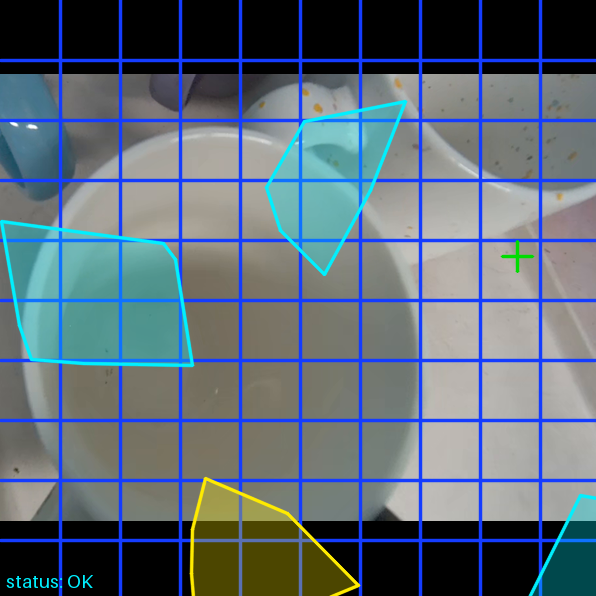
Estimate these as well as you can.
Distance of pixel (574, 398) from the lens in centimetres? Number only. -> 26.6
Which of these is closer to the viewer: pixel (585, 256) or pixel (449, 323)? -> pixel (449, 323)
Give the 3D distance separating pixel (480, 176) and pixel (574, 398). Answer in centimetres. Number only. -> 17.5
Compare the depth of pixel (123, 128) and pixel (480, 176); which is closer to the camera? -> pixel (480, 176)
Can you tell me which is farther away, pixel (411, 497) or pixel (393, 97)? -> pixel (411, 497)
